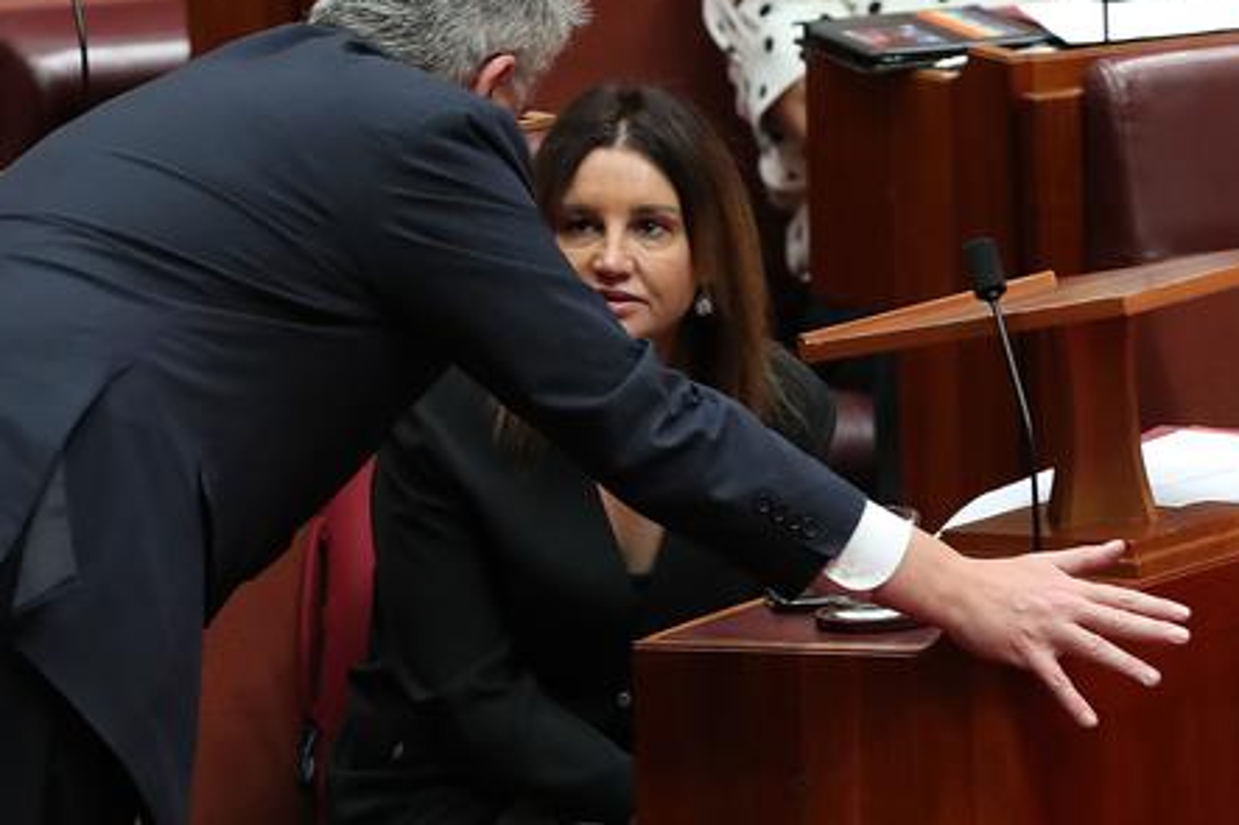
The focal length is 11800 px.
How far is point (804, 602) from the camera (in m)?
7.872
